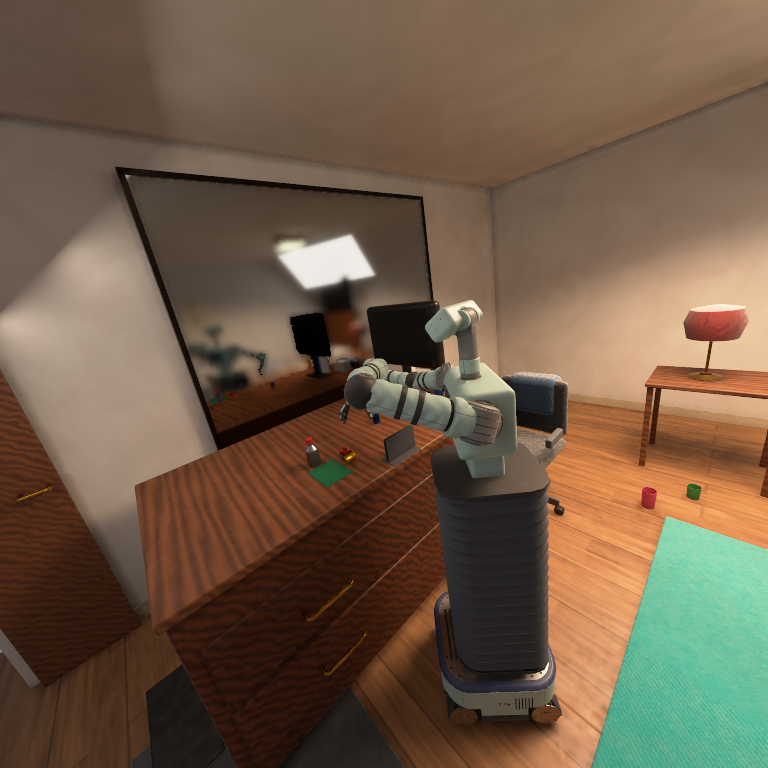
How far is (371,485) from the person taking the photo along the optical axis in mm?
1274

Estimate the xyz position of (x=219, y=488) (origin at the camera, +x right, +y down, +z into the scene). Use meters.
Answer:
(-0.768, 0.488, 1.409)

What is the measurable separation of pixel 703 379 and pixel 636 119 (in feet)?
7.08

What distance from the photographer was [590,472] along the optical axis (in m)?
2.53

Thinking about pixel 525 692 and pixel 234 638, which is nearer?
pixel 234 638

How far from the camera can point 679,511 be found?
2028 mm

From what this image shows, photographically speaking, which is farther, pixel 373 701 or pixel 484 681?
pixel 373 701

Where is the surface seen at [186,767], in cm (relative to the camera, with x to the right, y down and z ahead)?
(-79.1, 153.6, 120.9)

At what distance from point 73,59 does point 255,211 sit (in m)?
0.92

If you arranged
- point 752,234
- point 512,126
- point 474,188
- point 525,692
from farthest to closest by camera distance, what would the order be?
1. point 474,188
2. point 752,234
3. point 512,126
4. point 525,692

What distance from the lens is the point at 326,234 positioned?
2335 millimetres

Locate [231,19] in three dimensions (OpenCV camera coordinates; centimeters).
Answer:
(-53.9, -128.9, 106.8)

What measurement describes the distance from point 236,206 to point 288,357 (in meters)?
1.01

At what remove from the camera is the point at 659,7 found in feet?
4.38

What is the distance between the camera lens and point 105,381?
1658mm

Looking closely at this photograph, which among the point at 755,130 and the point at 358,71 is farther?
the point at 755,130

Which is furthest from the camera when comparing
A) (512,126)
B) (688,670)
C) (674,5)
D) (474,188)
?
(474,188)

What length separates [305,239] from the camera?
2.23 metres

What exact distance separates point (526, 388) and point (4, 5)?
9.288ft

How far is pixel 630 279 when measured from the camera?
3085mm

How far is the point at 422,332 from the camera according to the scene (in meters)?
1.86

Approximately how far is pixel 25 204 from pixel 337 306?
66.37 inches

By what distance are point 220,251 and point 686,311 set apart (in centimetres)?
400.7
